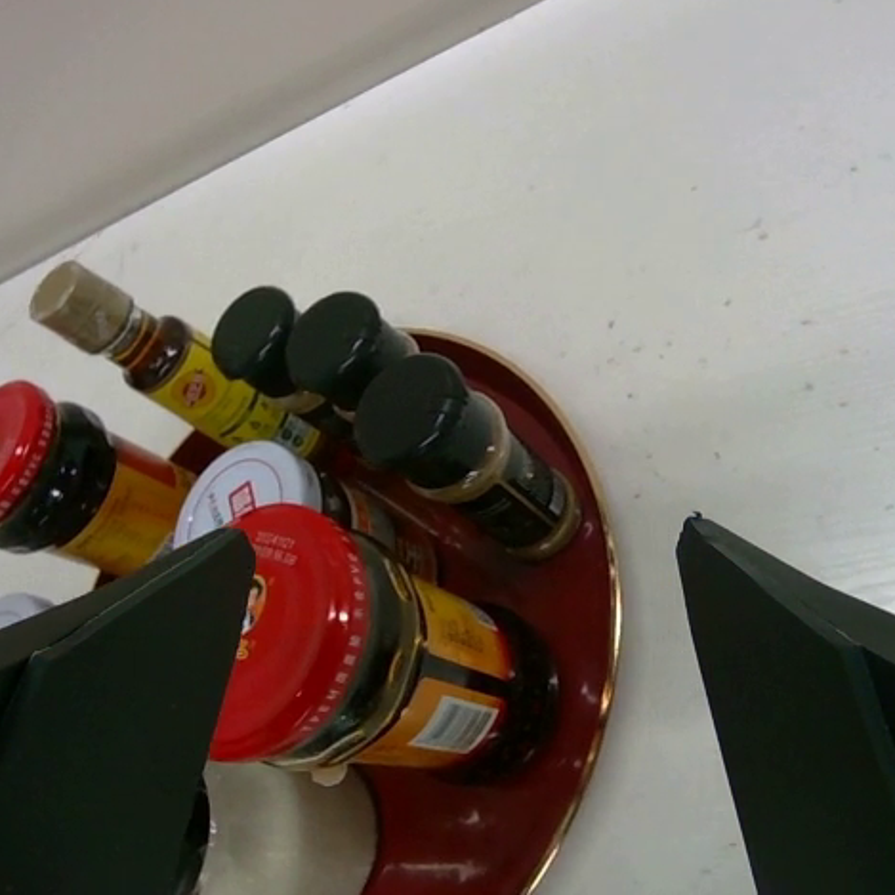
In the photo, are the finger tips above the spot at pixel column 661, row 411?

No.

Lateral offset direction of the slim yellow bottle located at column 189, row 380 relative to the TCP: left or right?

Left.

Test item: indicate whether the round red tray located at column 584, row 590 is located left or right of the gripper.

Right.

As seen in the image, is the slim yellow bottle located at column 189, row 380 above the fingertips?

Yes.

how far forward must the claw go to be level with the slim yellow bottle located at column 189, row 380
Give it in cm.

14.7 cm.

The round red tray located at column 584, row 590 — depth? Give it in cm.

29.5 cm.

